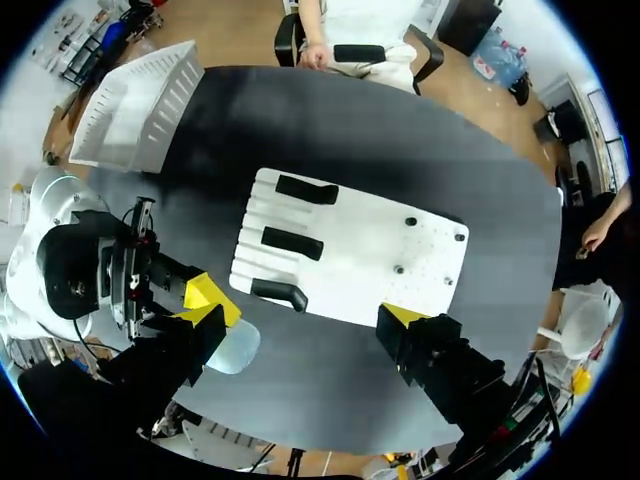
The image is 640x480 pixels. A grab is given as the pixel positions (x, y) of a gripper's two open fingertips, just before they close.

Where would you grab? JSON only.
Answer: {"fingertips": [[302, 210], [312, 175]]}

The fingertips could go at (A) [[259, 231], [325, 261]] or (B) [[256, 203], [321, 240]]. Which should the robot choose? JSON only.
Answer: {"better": "A", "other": "finger_hits_object"}

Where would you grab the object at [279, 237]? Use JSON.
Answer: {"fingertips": [[289, 259], [298, 224]]}

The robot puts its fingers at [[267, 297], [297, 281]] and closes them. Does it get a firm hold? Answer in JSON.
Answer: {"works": false, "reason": "finger_hits_object"}

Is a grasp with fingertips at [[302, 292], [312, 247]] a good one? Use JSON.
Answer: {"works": false, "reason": "finger_hits_object"}

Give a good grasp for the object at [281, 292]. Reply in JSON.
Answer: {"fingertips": [[278, 305], [285, 273]]}

